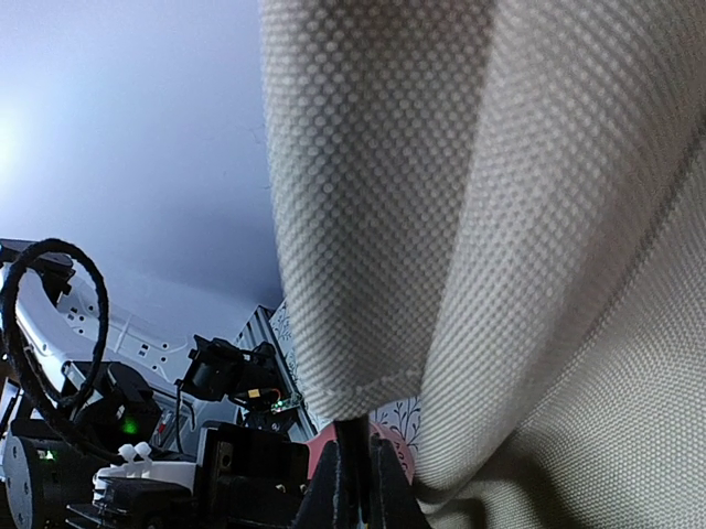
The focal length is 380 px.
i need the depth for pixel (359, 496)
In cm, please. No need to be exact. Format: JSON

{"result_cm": 7}

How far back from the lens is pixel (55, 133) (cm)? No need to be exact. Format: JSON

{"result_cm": 49}

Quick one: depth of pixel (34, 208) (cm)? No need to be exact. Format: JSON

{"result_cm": 53}

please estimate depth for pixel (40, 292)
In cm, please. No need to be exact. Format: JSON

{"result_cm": 29}

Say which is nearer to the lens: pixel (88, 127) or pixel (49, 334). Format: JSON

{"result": "pixel (49, 334)"}

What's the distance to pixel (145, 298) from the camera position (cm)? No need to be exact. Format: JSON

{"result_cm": 68}

